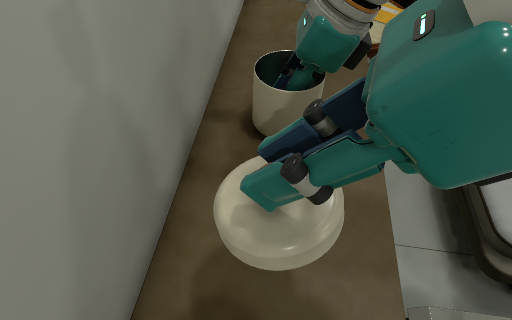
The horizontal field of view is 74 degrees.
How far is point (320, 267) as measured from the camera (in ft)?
1.083

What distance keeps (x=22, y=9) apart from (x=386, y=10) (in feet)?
5.641

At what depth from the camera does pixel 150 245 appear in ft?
1.061

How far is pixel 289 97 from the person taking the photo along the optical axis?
38.6 centimetres

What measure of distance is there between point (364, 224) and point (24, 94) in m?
0.321

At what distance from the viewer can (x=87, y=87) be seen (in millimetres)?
189

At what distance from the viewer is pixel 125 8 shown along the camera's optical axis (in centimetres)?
22.0

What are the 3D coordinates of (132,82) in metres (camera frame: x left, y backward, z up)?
(0.088, -0.243, 0.055)

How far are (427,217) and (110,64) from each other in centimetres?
150.1

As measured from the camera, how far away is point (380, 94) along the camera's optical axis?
0.117 metres

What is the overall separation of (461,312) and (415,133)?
1.177 metres

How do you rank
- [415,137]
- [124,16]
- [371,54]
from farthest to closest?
[371,54]
[124,16]
[415,137]

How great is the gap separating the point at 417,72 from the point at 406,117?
15 mm

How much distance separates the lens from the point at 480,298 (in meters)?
1.219

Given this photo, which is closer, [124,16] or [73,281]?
[73,281]

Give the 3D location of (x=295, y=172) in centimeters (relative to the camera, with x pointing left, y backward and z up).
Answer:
(-1.9, -16.4, -0.6)

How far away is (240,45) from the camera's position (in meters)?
0.590

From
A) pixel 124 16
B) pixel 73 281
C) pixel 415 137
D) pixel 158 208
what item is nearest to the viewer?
pixel 415 137

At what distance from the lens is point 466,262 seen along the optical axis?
1309mm

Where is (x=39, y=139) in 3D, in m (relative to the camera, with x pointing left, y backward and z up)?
(0.099, -0.156, 0.009)

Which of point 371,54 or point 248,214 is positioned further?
point 371,54

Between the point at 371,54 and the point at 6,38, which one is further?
the point at 371,54

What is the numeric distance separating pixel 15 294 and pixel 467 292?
1.448 m
